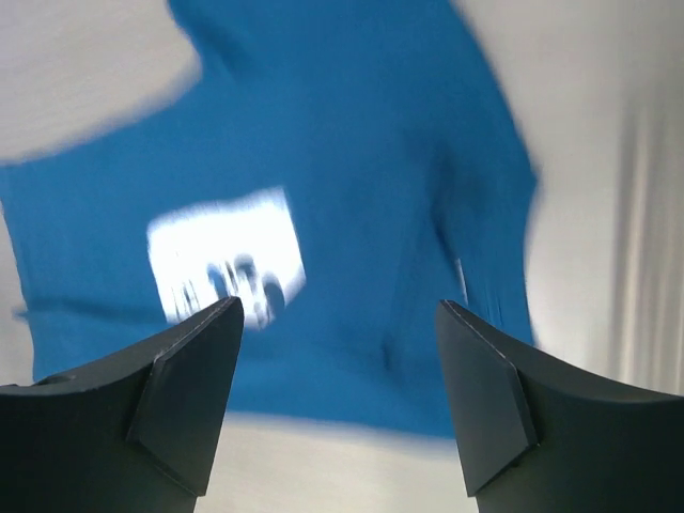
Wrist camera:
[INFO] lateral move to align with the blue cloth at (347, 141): right 5 millimetres
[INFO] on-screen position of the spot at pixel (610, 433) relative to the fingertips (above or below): below
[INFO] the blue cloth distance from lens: 315 millimetres
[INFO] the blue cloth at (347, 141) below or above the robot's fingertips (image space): above
